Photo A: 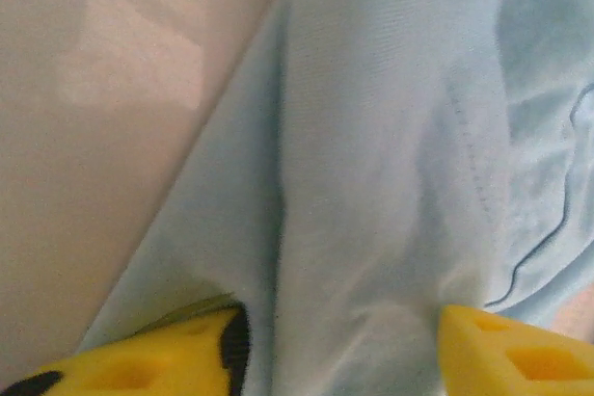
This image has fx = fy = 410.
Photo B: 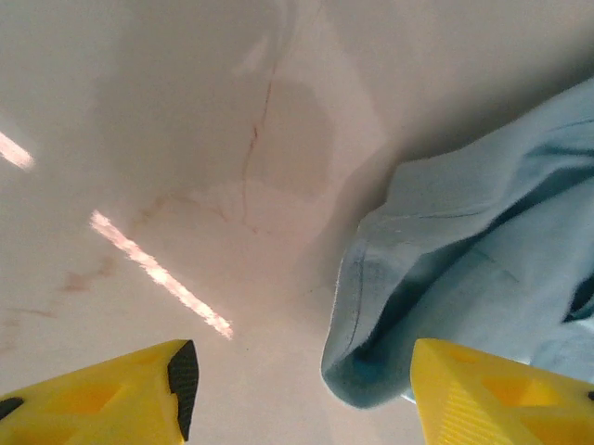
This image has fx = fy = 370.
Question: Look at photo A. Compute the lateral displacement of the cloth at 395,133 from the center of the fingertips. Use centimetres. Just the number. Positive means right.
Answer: 1.1

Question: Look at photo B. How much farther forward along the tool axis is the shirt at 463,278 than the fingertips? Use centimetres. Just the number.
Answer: 3.8

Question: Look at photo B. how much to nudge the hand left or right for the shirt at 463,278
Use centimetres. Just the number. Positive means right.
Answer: 5.7

